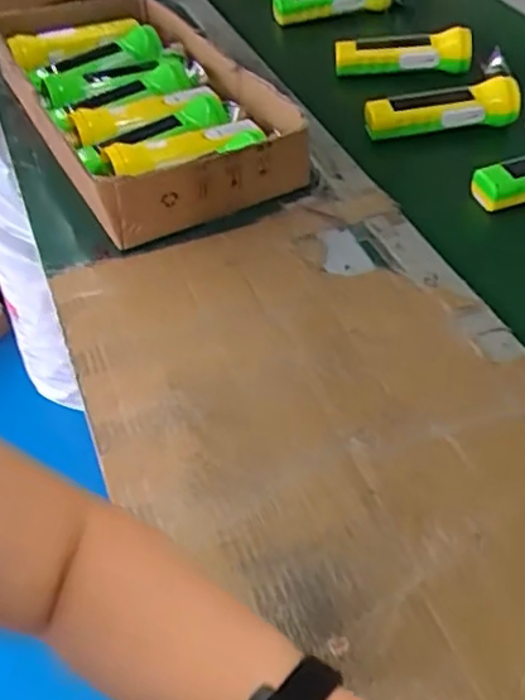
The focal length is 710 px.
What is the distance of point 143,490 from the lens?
1.577ft

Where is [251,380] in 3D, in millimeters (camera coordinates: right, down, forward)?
(-8, 23, 547)

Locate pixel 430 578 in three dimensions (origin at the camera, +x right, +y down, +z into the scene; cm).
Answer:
(10.2, 13.9, 43.0)

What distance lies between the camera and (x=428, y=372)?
0.55m

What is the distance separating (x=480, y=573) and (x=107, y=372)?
308 mm

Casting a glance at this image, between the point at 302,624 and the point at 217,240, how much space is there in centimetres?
36.5

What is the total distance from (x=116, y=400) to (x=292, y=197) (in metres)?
0.28

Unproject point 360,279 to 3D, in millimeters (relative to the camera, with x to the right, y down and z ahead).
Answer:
(86, -62, 618)

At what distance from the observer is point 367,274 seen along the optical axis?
2.034 ft

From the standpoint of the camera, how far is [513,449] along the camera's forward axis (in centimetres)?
49.1

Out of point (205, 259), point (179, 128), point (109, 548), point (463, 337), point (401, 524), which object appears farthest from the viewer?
point (179, 128)

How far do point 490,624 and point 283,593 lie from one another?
122mm

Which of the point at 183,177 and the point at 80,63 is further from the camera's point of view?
the point at 80,63

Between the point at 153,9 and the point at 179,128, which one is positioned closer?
the point at 179,128

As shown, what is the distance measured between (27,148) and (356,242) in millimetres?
382

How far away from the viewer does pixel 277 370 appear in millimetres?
551

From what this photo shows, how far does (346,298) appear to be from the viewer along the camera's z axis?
60.6cm

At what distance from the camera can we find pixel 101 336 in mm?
580

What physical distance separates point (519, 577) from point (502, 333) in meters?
0.21

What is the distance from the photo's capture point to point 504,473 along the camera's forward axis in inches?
18.87

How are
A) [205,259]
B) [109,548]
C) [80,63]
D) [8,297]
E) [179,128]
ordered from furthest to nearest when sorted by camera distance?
[8,297], [80,63], [179,128], [205,259], [109,548]

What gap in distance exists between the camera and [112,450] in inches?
19.77

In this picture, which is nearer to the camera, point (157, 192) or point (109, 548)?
point (109, 548)
